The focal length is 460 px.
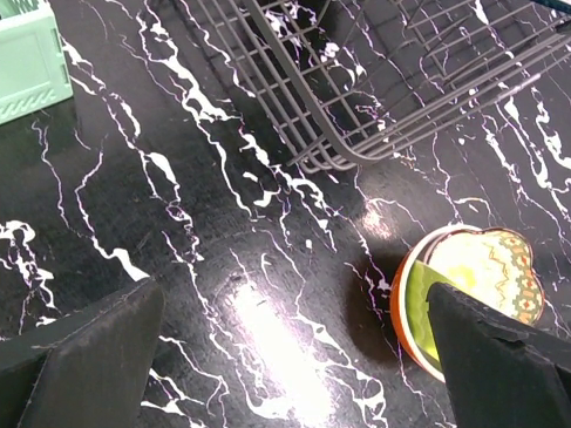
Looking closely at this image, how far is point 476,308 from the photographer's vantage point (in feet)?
0.376

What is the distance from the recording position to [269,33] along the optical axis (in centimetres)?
26.2

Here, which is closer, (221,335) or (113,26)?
(221,335)

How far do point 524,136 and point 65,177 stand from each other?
41.8 cm

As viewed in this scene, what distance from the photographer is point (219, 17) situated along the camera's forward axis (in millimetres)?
377

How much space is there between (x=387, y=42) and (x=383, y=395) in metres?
0.310

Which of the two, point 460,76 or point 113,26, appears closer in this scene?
point 113,26

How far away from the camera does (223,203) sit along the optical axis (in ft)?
1.114

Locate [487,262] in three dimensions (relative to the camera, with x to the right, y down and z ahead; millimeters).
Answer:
(155, 37, 344)

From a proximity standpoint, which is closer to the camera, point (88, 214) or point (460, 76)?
point (88, 214)

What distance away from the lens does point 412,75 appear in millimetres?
426

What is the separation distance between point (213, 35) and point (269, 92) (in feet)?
0.226

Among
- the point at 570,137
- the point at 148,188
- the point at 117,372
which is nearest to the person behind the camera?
the point at 117,372

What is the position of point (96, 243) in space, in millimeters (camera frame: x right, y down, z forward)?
(-125, 20, 306)

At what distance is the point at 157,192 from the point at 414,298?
192 mm

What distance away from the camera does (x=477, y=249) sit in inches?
13.41

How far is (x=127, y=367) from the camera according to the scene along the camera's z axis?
119 millimetres

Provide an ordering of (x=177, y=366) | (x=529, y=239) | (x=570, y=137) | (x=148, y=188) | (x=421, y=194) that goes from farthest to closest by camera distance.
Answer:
(x=570, y=137), (x=529, y=239), (x=421, y=194), (x=148, y=188), (x=177, y=366)

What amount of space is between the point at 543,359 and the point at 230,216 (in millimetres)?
273

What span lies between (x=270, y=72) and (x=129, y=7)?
115mm

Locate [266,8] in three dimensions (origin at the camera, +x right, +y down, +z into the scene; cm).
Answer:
(-1.5, -17.2, 39.1)

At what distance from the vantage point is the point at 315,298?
34.4 centimetres

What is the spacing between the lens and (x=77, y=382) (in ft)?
0.305
